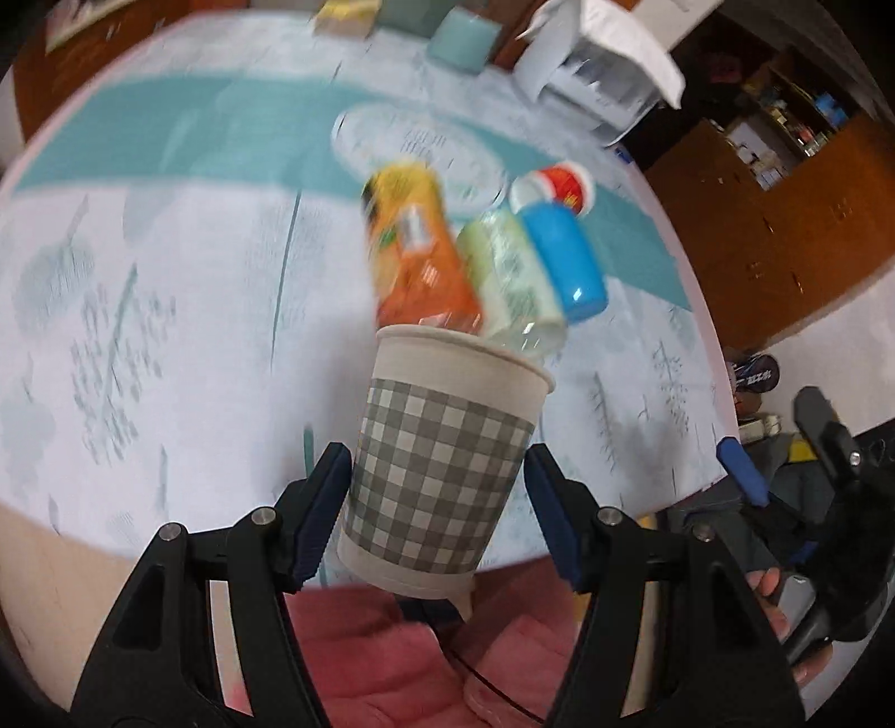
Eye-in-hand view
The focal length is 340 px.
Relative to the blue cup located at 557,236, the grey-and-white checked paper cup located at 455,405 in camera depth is closer.
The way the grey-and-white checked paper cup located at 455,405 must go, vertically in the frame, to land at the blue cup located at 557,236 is up.
